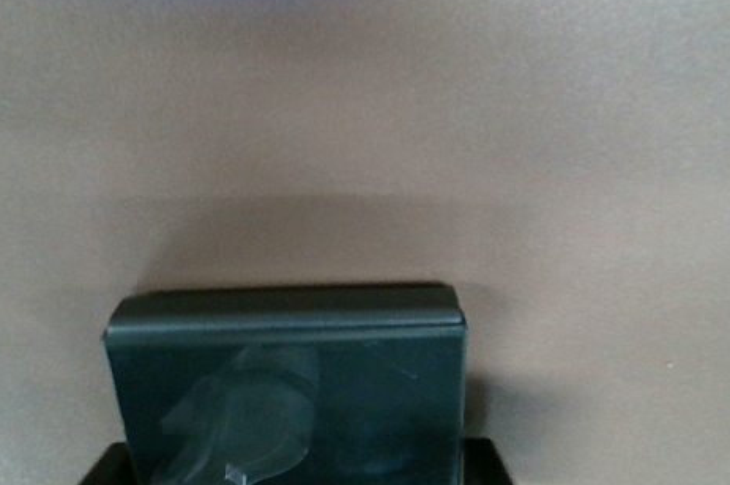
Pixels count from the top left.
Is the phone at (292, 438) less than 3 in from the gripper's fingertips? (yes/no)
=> Yes.
